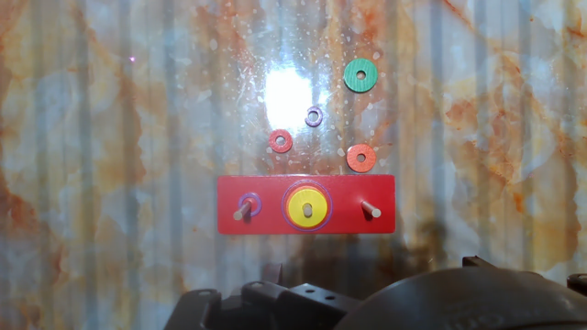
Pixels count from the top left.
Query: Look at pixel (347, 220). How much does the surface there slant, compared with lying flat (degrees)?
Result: 3
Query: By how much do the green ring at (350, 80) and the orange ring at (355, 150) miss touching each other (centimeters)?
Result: 5
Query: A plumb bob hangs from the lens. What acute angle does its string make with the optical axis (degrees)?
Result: 2
